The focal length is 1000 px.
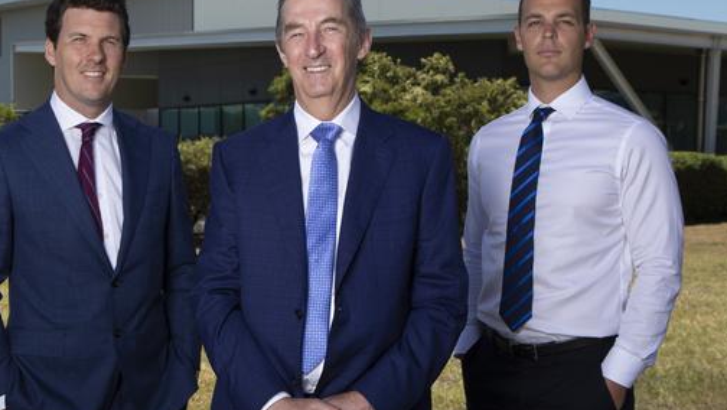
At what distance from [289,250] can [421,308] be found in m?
0.44

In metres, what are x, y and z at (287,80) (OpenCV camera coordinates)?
(-1.75, -2.88, 22.88)

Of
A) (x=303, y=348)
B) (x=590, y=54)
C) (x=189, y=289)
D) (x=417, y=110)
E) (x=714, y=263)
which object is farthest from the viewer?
(x=590, y=54)

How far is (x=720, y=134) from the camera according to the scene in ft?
120

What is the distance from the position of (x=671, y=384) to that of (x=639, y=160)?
485cm

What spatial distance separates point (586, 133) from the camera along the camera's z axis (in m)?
3.59

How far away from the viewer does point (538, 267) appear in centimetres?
357

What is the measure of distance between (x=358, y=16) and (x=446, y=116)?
16.6 meters

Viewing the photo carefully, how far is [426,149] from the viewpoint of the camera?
9.98ft

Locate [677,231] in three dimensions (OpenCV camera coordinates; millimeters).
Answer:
(1075, 91, 3462)

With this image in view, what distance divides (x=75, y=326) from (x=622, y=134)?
6.48ft

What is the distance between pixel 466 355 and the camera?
380 cm

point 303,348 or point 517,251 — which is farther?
point 517,251

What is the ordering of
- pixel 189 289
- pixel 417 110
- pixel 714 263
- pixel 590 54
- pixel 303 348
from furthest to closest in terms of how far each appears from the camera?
pixel 590 54
pixel 417 110
pixel 714 263
pixel 189 289
pixel 303 348

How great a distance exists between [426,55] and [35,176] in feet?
83.2

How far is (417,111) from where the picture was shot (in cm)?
1905

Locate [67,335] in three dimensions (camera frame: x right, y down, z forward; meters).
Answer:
(-0.97, 0.43, 3.24)

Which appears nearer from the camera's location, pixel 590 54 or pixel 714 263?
pixel 714 263

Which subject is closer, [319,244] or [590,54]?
[319,244]

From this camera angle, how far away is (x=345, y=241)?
9.55ft

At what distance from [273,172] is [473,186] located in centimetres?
114

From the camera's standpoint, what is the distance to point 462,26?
24.7 meters

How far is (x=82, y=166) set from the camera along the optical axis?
3.35 m
